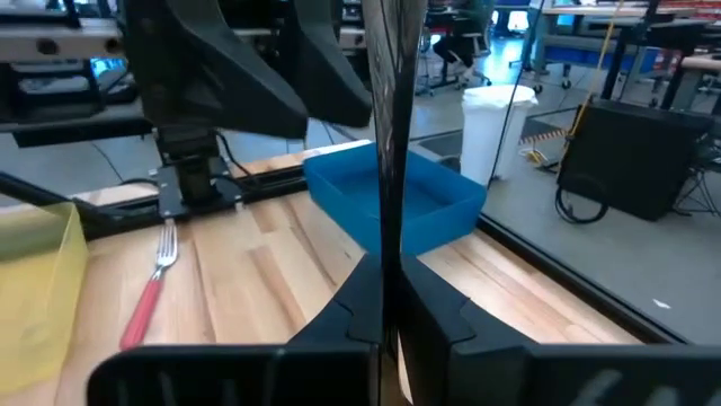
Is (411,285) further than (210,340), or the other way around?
(210,340)

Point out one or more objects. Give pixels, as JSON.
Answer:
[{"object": "dark slim utensil", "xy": [389, 146]}]

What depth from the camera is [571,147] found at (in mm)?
2198

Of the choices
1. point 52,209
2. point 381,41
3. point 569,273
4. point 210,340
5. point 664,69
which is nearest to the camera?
point 381,41

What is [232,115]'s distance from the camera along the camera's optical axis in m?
0.14

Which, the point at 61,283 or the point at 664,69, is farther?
the point at 664,69

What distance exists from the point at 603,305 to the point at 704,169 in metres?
2.43

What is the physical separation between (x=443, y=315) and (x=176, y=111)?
0.14 m

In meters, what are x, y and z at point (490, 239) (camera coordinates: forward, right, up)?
(0.530, 0.192, -0.050)

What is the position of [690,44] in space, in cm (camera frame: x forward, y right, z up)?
(224.5, 205.1, 99.1)

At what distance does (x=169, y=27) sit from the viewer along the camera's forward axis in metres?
0.13

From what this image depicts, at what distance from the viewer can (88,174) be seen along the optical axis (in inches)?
92.48

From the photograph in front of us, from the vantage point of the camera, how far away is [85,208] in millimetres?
517

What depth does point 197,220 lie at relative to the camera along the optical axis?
584mm

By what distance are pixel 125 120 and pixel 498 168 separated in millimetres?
2220

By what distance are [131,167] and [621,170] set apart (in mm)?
3013

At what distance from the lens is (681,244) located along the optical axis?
1.90 m

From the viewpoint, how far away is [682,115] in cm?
193.3
